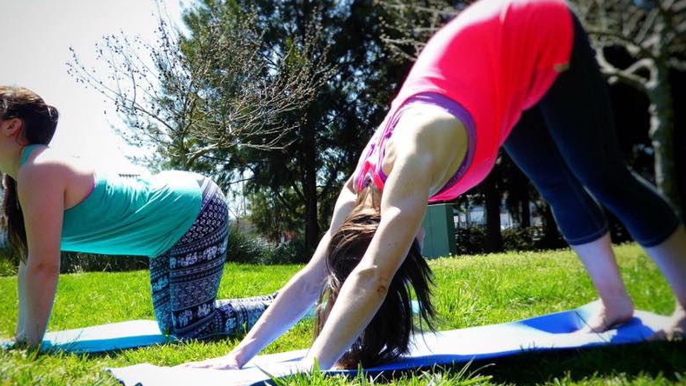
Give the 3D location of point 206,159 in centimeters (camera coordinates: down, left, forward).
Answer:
(-72, 295, 1070)

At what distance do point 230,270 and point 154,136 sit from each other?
10.7 feet

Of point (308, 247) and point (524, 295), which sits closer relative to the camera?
point (524, 295)

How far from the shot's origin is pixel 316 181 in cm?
1285

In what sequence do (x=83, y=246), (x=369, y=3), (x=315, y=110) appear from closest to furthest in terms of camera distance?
(x=369, y=3) → (x=83, y=246) → (x=315, y=110)

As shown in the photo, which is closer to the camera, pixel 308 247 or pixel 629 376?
pixel 629 376

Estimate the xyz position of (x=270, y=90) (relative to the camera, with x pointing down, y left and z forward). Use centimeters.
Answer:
(-168, 119, 820)

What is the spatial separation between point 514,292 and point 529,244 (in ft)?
2.20

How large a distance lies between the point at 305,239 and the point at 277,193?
1.87 meters

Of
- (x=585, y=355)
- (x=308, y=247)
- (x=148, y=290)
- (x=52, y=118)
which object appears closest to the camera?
(x=585, y=355)

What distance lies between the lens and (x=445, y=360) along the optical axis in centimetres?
187

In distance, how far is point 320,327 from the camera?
6.68 feet

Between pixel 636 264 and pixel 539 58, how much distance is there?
0.48 metres

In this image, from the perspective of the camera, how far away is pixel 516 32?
1.17m

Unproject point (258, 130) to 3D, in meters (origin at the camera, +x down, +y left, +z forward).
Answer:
(-1.16, 1.58, 9.33)

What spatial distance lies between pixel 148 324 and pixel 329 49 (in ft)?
14.4

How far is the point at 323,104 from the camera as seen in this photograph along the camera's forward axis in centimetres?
980

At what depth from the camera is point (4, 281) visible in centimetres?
284

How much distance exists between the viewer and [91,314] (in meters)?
4.53

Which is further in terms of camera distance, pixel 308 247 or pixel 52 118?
pixel 308 247

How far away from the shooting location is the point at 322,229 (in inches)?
540

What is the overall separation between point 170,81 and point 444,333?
408cm

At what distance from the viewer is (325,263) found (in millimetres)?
2127
